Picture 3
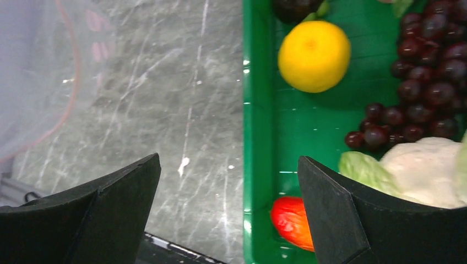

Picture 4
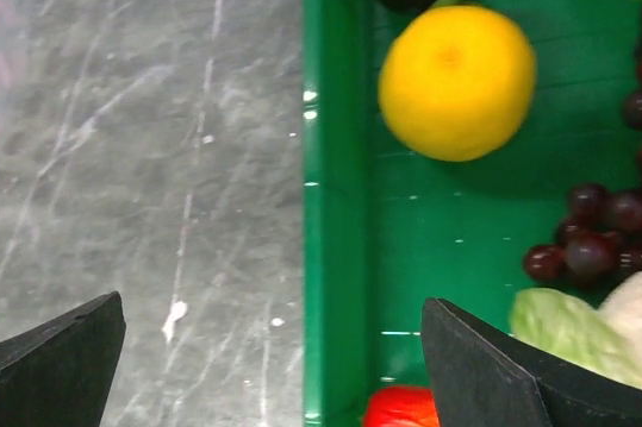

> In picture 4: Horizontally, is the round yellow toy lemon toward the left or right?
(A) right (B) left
(A) right
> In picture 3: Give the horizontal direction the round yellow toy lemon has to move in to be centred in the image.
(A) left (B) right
(A) left
